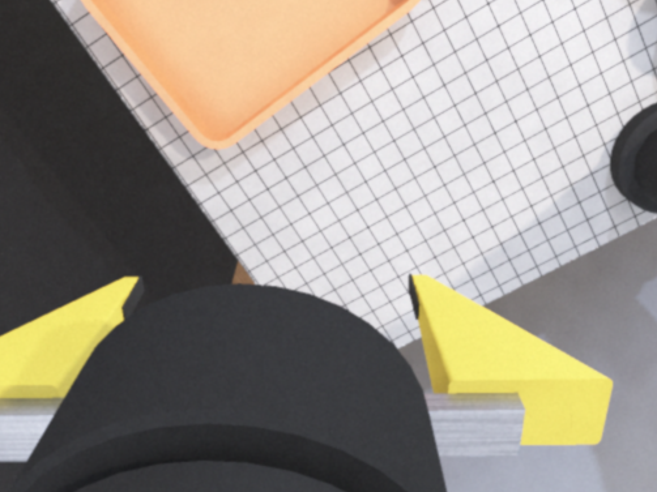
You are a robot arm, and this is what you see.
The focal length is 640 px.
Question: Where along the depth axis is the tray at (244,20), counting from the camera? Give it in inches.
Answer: About 18.6 in.

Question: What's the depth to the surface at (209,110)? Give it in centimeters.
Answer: About 49.6 cm from the camera.

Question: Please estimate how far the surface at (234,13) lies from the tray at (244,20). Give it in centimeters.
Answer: Straight line: 0.9 cm.

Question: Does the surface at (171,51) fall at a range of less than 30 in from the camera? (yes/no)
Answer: Yes

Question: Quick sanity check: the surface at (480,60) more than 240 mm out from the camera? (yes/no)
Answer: Yes

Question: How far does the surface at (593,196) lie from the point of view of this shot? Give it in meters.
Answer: About 0.532 m.

